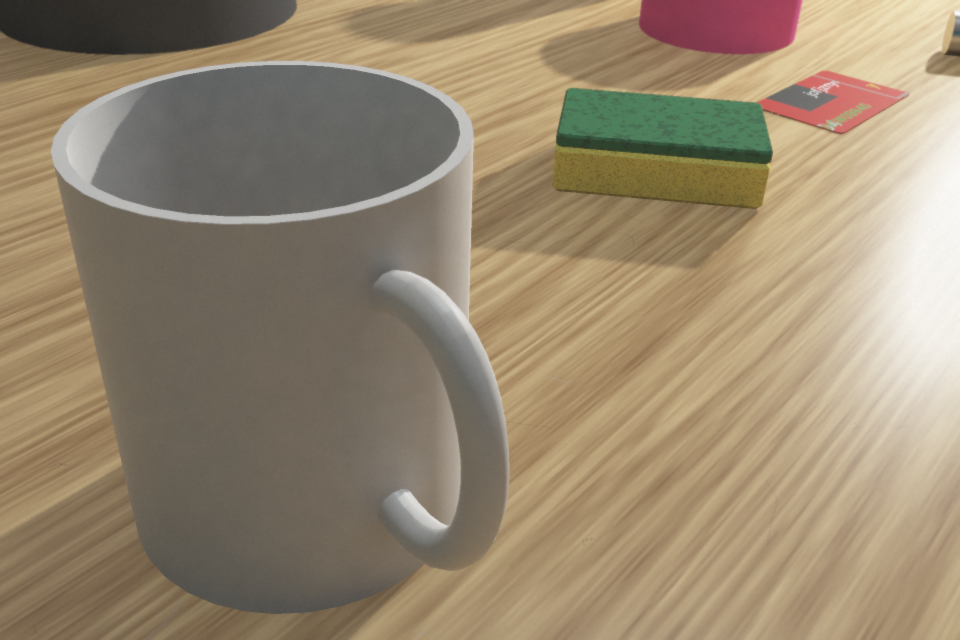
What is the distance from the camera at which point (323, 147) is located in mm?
269

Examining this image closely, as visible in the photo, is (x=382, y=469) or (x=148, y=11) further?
(x=148, y=11)

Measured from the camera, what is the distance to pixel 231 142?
264 mm

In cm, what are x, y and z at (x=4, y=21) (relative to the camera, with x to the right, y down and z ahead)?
(-28.9, -18.1, 59.7)

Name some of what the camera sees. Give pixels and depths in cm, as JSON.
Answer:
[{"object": "sponge", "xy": [662, 148], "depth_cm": 42.4}]

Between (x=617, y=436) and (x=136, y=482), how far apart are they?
0.14 m

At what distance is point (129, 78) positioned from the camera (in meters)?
0.55

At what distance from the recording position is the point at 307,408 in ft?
0.68

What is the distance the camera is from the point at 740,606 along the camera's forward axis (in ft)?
0.81

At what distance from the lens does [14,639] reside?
233 mm

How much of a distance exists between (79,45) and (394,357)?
18.04 inches

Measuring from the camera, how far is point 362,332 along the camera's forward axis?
20.4 centimetres

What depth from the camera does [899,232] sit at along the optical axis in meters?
0.42

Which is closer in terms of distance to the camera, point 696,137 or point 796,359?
point 796,359

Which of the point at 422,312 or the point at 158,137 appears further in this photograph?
the point at 158,137

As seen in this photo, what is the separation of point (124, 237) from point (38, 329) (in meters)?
0.17

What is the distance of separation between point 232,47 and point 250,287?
0.45 meters

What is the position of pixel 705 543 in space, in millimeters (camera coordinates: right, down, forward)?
(61, 60, 266)
